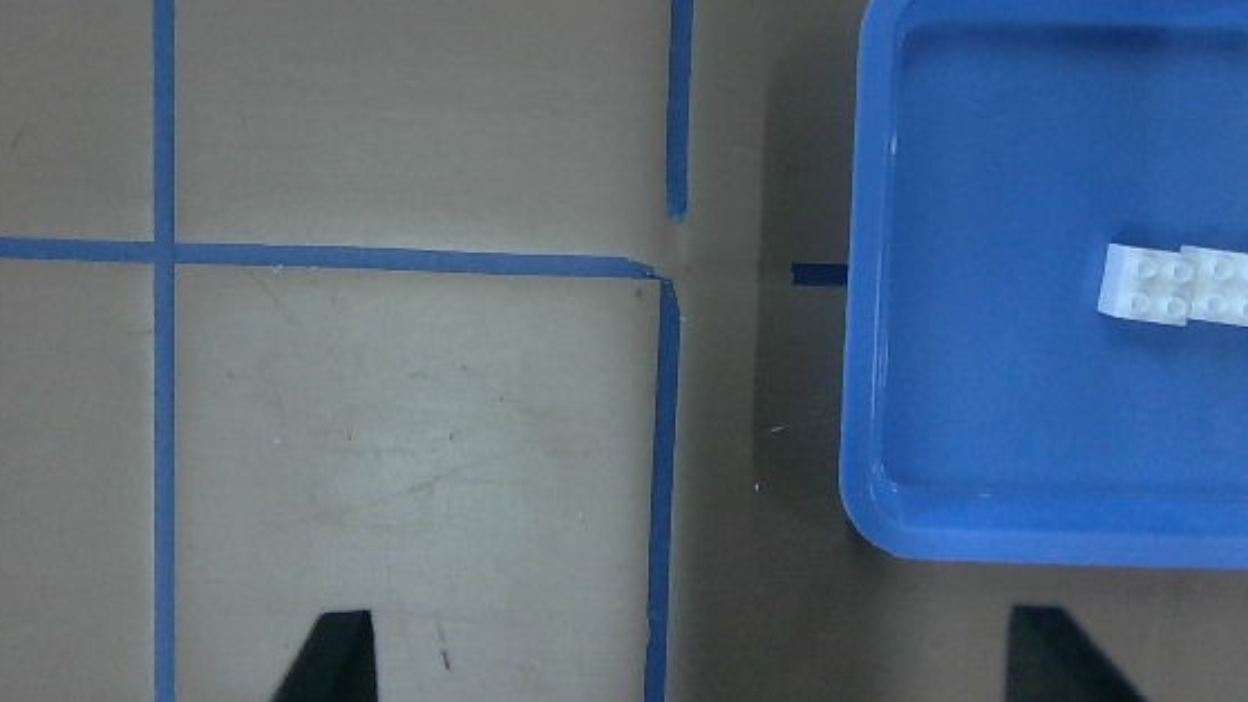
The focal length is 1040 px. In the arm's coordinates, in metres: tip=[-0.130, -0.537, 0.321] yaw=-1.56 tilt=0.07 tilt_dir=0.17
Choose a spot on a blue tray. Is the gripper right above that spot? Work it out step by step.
Blue tray: at (1061, 108)
Going straight down, the gripper lands at: (657, 337)
Gap right in the picture ~ 0.187 m
Gap up in the picture ~ 0.103 m
Picture right, in the arm's axes = (cos(yaw), sin(yaw)) = (cos(-1.56), sin(-1.56)) = (0.011, -1.000)
Picture up, in the arm's axes = (-sin(yaw), cos(yaw)) = (1.000, 0.011)
Move = gap right * picture right + gap up * picture up = 0.187 * (0.011, -1.000) + 0.103 * (1.000, 0.011) = (0.105, -0.186) m
Target = tip + move = (-0.130, -0.537) + (0.105, -0.186) = (-0.025, -0.723) m
Distance to move = sqrt(0.105**2 + (-0.186)**2) = 0.214 m
Lined up (within 0.02 m)? 0.214 >= 0.02, so no
